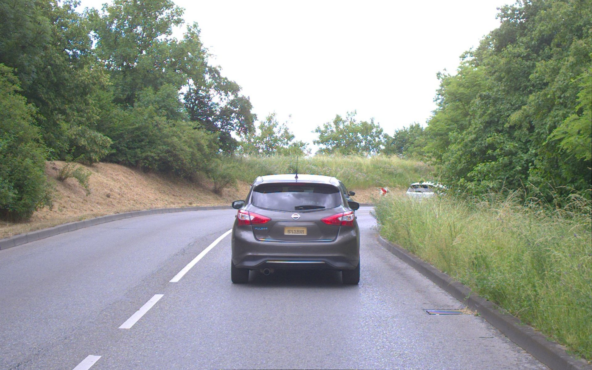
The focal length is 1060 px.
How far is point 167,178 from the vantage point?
48.4 m

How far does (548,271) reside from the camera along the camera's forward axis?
9957 mm

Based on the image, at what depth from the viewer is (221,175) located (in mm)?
51803

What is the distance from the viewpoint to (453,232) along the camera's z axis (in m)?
16.1

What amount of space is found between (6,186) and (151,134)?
23.1m

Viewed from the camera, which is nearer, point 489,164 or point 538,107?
point 538,107

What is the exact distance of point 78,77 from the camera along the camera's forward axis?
36.4 metres

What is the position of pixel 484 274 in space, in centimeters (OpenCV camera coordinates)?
(220, 107, 1223)

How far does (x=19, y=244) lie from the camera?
65.5ft

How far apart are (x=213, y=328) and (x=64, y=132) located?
1041 inches

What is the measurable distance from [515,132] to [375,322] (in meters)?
13.0

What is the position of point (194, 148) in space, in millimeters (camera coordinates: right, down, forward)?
(-4559, -1513, 48487)

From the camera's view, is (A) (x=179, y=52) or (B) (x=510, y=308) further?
(A) (x=179, y=52)

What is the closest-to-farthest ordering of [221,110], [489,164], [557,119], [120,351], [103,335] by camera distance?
[120,351] < [103,335] < [557,119] < [489,164] < [221,110]

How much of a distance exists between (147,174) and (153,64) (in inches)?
283

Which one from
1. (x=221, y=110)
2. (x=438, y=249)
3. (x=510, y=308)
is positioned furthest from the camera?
(x=221, y=110)

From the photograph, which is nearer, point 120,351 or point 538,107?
point 120,351

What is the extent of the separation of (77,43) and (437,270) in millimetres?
23766

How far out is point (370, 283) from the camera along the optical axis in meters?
14.9

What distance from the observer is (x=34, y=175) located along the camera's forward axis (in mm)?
26304

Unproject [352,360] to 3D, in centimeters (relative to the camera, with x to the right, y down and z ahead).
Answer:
(48, 149, 879)

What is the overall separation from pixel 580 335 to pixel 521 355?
3.08 feet

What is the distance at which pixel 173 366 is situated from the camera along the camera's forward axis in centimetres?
829
